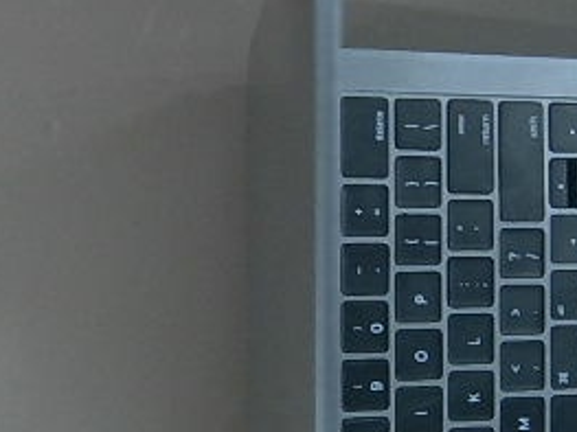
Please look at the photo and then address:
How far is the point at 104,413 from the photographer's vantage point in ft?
1.13

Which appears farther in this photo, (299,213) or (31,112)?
(31,112)

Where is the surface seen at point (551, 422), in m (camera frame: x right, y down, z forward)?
(0.087, 0.068, 0.338)

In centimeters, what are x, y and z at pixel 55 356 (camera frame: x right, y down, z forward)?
(-7.9, 4.8, 34.1)

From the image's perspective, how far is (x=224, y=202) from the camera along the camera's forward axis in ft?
1.15

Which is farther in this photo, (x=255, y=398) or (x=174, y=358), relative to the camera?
(x=174, y=358)

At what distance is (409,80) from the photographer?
331 millimetres

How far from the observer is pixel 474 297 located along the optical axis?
1.091 ft

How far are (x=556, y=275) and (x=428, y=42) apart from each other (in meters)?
0.09

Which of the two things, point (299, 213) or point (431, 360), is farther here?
point (431, 360)

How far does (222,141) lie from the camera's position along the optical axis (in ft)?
1.15

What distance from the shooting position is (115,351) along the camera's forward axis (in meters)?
0.34

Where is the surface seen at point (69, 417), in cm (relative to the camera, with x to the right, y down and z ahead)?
(-7.5, 6.9, 34.2)

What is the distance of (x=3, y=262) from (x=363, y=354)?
0.12 metres

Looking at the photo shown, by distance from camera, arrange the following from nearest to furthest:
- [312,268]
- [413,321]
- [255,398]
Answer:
[312,268], [255,398], [413,321]

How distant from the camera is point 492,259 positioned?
1.094 ft

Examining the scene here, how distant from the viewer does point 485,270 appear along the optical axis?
13.12 inches

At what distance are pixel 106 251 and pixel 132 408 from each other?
5.5 cm

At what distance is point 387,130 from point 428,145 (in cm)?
1.4

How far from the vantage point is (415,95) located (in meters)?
0.33

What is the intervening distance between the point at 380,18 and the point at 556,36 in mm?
65

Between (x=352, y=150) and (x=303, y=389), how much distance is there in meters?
0.16

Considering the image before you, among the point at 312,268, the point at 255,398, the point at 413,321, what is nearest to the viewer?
the point at 312,268
